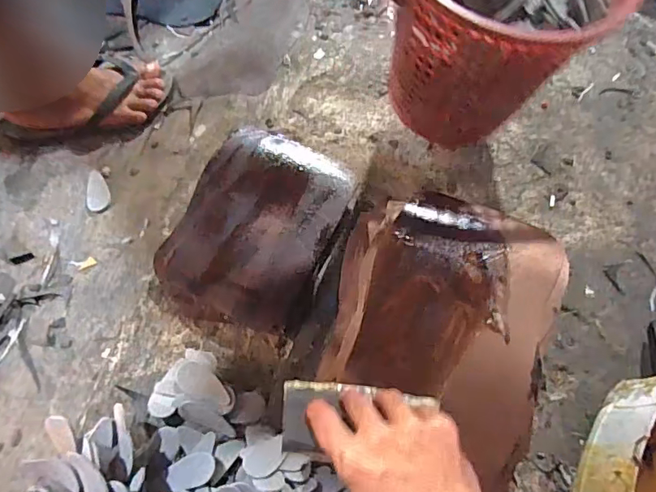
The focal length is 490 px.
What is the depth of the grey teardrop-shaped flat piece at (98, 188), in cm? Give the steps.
Edges: (96, 169), (96, 213)
Actual size ≈ 6.6 cm
Size in pixels = 213 − 169 = 44 px
Distance = focal length × actual size ÷ size in pixels = 490 × 6.6 ÷ 44 = 73.5 cm
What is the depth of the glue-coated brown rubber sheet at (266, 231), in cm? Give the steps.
Edges: (294, 140), (208, 320)
Actual size ≈ 27.5 cm
Size in pixels = √((294 − 208)² + (320 − 140)²) = 199 px
Distance = focal length × actual size ÷ size in pixels = 490 × 27.5 ÷ 199 = 67.7 cm
